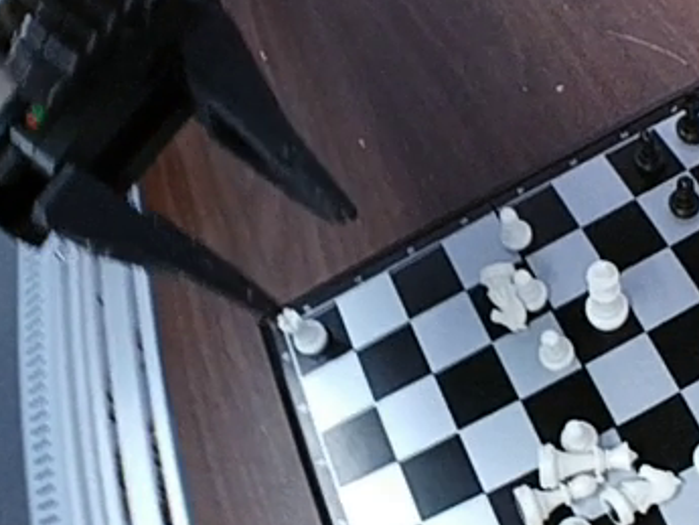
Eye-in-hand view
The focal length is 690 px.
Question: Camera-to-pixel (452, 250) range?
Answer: 13.7 inches

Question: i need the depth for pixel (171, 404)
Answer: 15.7 inches

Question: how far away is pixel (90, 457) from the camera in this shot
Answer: 15.9 inches

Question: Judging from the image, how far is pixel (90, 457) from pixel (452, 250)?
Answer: 10.2 inches

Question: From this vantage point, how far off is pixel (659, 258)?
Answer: 11.7 inches

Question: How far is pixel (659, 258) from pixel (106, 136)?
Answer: 9.5 inches

